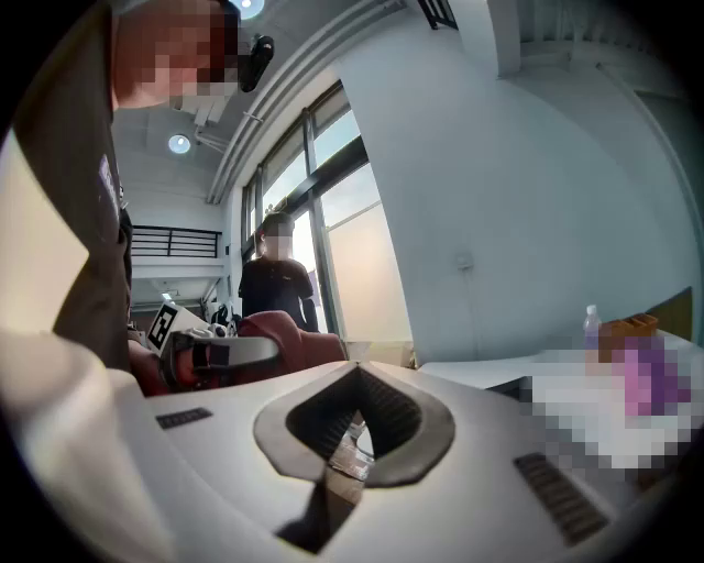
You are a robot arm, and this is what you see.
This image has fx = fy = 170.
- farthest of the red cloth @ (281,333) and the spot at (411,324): the spot at (411,324)
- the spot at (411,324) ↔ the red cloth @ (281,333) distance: 0.90 m
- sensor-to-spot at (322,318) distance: 1.76 m
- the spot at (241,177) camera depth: 3.22 m
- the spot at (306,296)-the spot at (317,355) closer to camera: the spot at (317,355)
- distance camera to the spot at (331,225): 1.75 m
